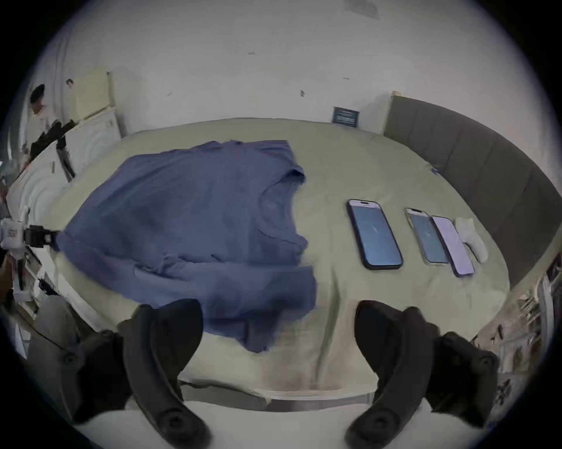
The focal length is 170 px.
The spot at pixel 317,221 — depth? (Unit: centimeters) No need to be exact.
approximately 26 cm
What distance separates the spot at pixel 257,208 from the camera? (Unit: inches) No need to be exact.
approximately 11 in
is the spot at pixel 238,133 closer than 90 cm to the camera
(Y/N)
Y
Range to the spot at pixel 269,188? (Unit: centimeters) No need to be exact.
approximately 31 cm
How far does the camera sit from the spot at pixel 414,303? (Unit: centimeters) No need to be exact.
approximately 17 cm
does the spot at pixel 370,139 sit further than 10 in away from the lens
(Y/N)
Y
